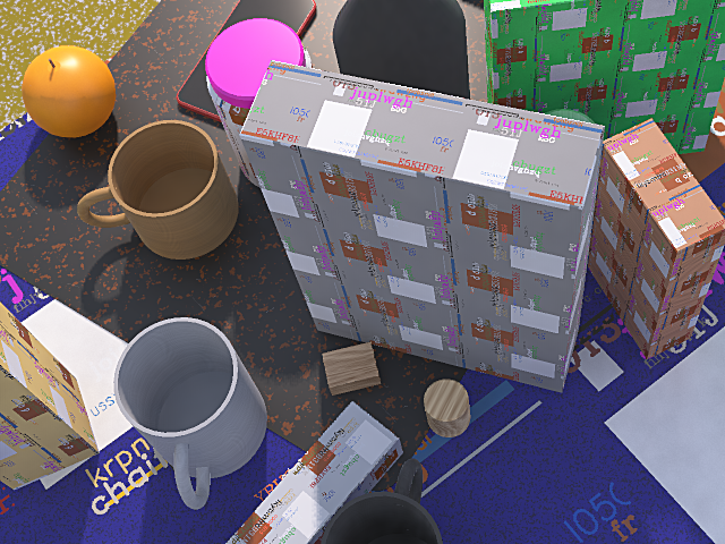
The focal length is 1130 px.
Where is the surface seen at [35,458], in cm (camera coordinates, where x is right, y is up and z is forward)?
(-24.6, -14.0, 84.7)

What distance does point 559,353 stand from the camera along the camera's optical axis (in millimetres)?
790

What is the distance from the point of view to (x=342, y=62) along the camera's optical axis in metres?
0.73

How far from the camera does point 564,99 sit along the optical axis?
2.801 ft

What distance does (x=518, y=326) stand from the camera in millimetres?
771

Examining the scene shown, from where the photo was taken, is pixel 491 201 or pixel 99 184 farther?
pixel 99 184

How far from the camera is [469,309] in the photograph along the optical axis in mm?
771

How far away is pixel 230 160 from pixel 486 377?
11.87 inches

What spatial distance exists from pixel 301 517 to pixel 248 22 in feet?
1.24

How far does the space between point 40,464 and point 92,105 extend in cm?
31.1

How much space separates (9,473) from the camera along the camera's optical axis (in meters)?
0.85

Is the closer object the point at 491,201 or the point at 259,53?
the point at 491,201

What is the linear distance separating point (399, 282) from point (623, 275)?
0.18 metres

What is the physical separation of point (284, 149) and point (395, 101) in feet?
0.23

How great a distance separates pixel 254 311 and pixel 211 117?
196 millimetres

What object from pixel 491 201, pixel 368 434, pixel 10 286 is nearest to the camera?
pixel 491 201

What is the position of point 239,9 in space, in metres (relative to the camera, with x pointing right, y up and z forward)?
(-0.115, 0.245, 1.051)

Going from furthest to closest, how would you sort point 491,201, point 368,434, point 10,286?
point 10,286
point 368,434
point 491,201

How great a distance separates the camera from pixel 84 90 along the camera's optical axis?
963 millimetres

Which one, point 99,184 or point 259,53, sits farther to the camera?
point 99,184

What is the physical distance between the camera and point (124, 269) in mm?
954

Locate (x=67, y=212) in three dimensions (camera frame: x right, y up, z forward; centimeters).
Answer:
(-25.8, 5.2, 98.6)

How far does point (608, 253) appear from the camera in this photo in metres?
0.83
